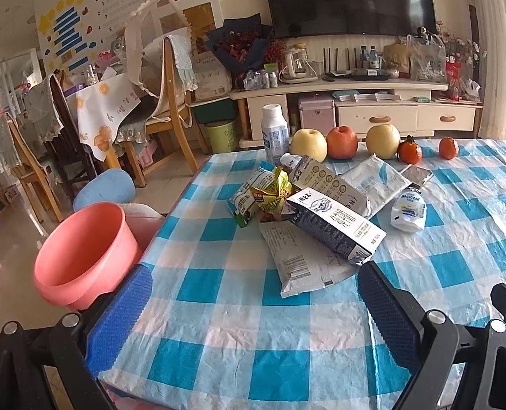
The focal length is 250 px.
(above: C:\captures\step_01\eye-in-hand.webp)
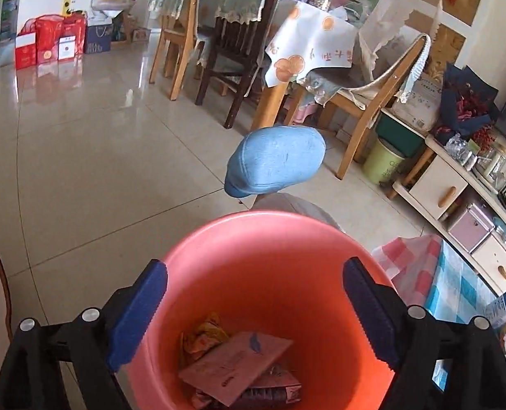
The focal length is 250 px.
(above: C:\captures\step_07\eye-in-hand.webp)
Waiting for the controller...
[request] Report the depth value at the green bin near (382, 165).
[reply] Approximately 53.3 inches.
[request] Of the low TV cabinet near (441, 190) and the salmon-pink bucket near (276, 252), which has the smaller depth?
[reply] The salmon-pink bucket.
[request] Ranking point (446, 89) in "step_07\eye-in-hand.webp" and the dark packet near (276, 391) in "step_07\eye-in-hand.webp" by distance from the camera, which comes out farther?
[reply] Point (446, 89) in "step_07\eye-in-hand.webp".
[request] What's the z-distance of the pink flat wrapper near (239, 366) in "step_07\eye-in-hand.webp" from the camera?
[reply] Approximately 10.3 inches.
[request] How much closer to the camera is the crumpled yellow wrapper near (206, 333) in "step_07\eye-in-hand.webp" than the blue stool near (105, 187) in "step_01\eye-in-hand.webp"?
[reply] 15.2 inches.
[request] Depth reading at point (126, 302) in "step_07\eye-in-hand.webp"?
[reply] Approximately 3.1 inches.
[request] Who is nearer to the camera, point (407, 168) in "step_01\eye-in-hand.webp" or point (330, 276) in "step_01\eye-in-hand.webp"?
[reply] Point (330, 276) in "step_01\eye-in-hand.webp".
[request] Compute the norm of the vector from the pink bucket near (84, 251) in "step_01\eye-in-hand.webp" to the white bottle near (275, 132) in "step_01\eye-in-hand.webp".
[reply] Approximately 18.7 inches.
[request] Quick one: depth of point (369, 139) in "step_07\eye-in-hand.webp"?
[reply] Approximately 57.0 inches.
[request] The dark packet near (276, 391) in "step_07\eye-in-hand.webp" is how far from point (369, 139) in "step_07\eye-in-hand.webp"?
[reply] Approximately 60.5 inches.
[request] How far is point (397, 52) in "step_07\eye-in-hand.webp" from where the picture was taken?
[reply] Approximately 39.6 inches.
